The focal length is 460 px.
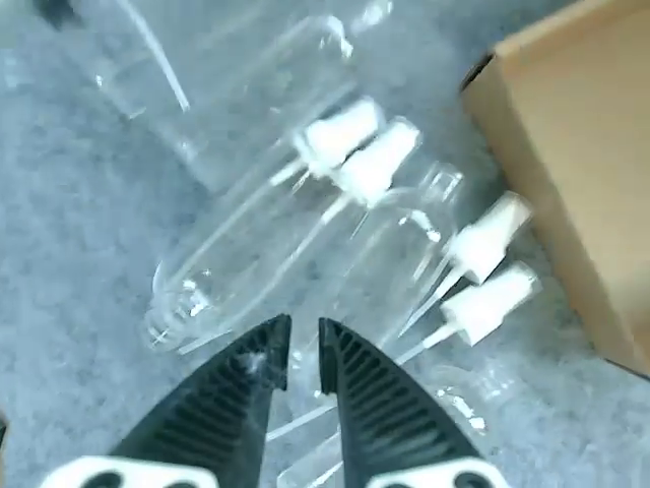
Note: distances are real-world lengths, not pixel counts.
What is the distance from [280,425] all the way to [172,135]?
5.74 inches

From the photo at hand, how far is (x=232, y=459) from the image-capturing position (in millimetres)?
81

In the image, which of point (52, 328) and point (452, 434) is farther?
point (52, 328)

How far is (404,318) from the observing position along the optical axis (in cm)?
21.8

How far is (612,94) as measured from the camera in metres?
0.23

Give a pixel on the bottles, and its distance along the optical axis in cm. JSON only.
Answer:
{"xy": [245, 255], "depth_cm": 21.7}

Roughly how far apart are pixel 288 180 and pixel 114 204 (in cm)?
8.2

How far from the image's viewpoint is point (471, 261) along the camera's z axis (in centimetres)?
20.3

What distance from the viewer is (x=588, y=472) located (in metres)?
0.22

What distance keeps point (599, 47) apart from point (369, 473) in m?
0.24

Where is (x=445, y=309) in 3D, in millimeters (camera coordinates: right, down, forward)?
(49, 29, 206)

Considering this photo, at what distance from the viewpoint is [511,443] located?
218mm

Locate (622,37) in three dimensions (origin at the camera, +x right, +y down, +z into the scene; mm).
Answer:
(142, -103, 227)

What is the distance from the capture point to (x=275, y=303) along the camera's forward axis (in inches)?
8.54

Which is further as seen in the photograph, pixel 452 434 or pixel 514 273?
pixel 514 273

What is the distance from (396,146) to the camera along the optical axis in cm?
20.7

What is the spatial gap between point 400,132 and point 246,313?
11.1cm

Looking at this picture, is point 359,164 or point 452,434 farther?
point 359,164
